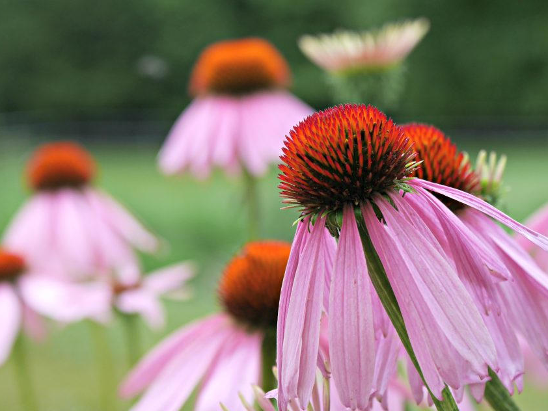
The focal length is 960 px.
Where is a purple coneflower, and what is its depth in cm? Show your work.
Pixel: (405, 246)
Endpoints: (338, 107), (437, 397)
Size in pixels = sqrt((437 - 338)^2 + (397 - 107)^2) = 306 px
Actual size ≈ 6.5 cm
Distance from the camera = focal length * actual size / size in pixels = 960 * 6.5 / 306 = 20.4 cm
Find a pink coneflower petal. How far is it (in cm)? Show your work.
Pixel: (351, 320)
Endpoints: (349, 206), (355, 408)
Size in pixels = sqrt((355 - 349)^2 + (408 - 206)^2) = 202 px
Actual size ≈ 4.2 cm
Distance from the camera = focal length * actual size / size in pixels = 960 * 4.2 / 202 = 20.0 cm
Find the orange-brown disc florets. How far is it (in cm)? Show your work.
Pixel: (343, 158)
Endpoints: (279, 177), (407, 138)
Size in pixels = sqrt((407 - 279)^2 + (177 - 138)^2) = 134 px
Actual size ≈ 3.1 cm
Distance from the camera = focal length * actual size / size in pixels = 960 * 3.1 / 134 = 22.2 cm
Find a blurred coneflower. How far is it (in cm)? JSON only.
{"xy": [210, 359], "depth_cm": 30.9}
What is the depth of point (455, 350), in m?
0.19
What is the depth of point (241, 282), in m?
0.31
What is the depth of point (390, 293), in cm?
20.0
